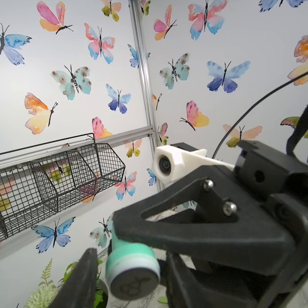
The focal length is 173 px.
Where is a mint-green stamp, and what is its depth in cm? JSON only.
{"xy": [131, 269], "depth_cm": 7.2}
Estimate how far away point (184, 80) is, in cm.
71.3
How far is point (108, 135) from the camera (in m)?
0.706
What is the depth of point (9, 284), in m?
0.483
